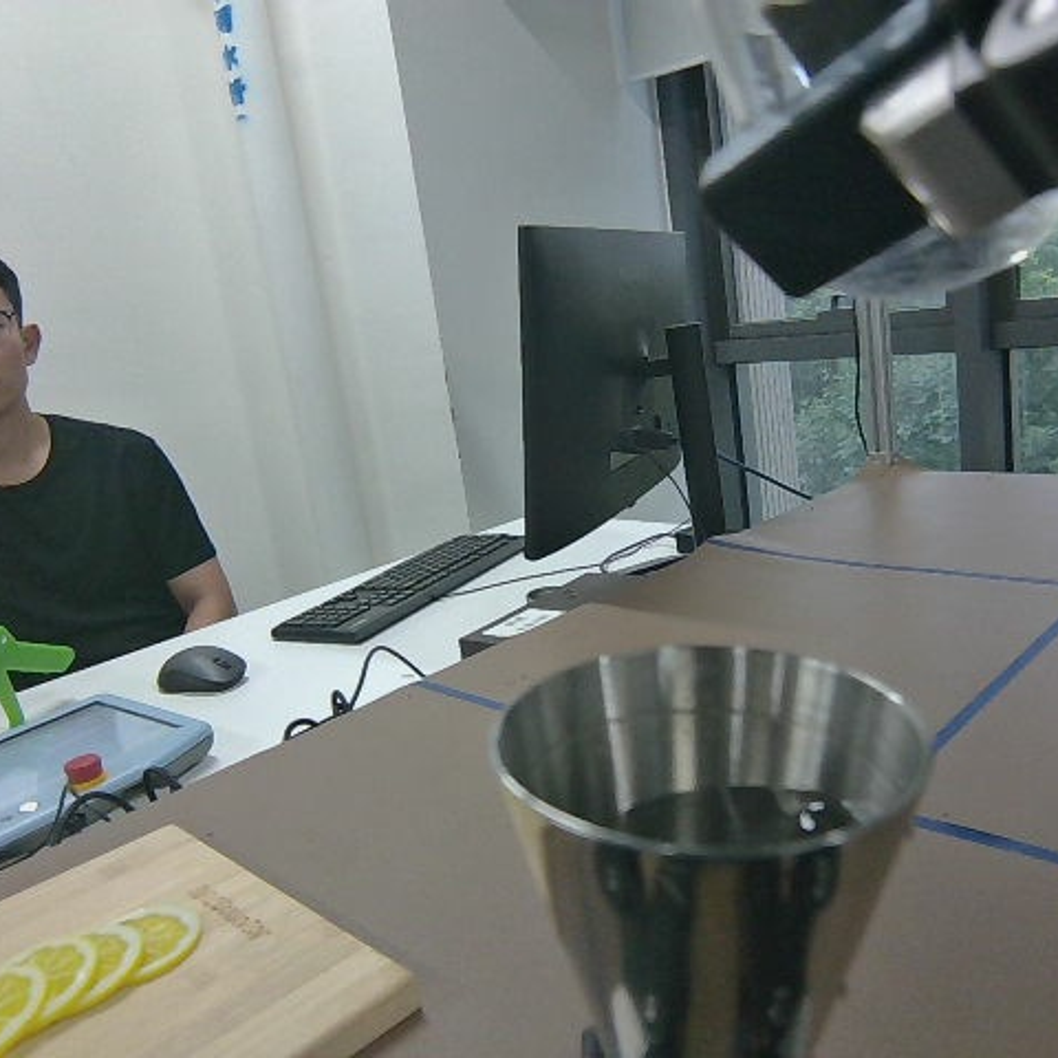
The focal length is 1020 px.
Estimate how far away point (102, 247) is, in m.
2.45
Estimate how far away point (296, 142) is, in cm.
249.0
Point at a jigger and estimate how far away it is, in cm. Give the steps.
Location: (735, 926)
Edges: (525, 851), (895, 851)
Size in pixels = 895 − 525 = 370 px
Actual size ≈ 6.9 cm
Distance = focal length × actual size / size in pixels = 1020 × 6.9 / 370 = 19.0 cm
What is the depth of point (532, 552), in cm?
100.4
